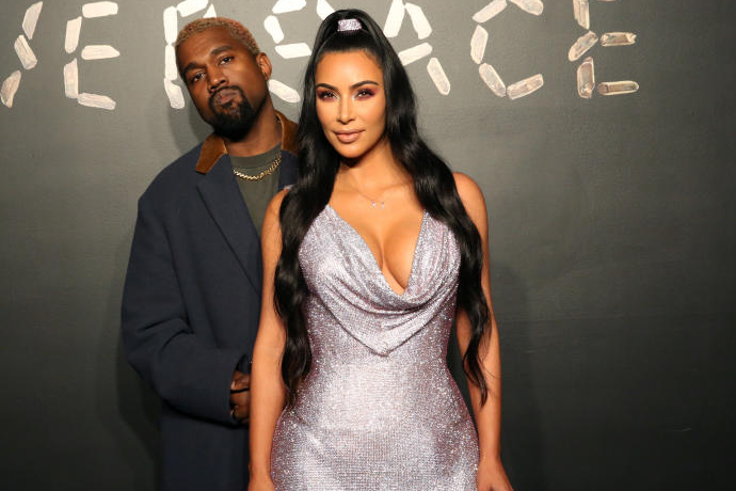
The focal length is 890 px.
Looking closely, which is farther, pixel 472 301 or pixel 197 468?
pixel 197 468

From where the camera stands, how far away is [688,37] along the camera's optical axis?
9.69ft

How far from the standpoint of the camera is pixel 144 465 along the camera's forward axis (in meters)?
2.98

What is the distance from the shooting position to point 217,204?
2369 mm

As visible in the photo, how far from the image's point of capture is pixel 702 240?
9.70 feet

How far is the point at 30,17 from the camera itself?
9.56ft

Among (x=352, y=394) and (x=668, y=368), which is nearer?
(x=352, y=394)

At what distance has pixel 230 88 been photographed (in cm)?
234

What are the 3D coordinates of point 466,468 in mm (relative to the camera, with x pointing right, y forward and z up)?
(212, 1912, -479)

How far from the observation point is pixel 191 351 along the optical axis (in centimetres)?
227

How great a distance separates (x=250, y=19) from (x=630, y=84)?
126 cm

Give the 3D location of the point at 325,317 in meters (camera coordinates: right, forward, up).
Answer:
(-0.09, 1.95, -0.16)

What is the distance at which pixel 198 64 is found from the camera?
2.35 m

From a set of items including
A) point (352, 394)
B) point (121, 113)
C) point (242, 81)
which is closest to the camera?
point (352, 394)

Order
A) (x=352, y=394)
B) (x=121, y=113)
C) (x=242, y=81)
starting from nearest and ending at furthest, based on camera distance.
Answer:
(x=352, y=394) → (x=242, y=81) → (x=121, y=113)

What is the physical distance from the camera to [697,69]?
9.68 feet

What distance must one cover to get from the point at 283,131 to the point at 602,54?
114 cm

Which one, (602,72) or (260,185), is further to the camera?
(602,72)

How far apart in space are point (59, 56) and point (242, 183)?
3.15ft

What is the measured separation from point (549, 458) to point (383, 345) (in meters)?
1.30

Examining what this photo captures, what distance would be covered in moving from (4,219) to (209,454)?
1194 millimetres

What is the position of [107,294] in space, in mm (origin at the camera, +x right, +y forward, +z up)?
(-887, 2965, -165)

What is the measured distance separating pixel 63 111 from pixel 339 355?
5.09 feet
